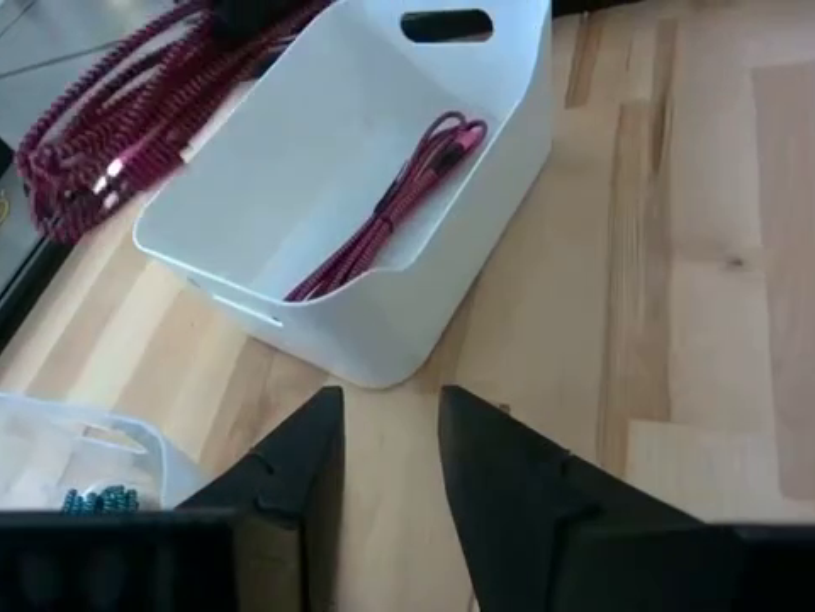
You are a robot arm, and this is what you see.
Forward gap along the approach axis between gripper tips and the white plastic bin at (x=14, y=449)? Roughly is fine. 7 in
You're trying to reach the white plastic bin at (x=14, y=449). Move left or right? left
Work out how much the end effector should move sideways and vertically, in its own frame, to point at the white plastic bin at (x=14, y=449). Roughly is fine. left 8 in and down 5 in
